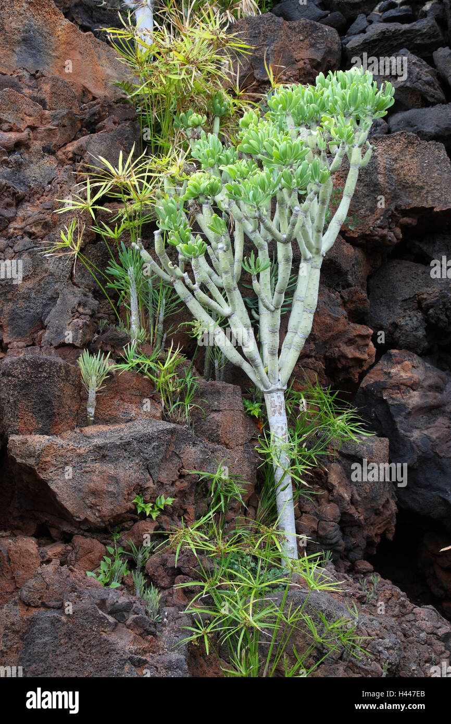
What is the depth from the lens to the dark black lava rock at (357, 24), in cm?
749.2
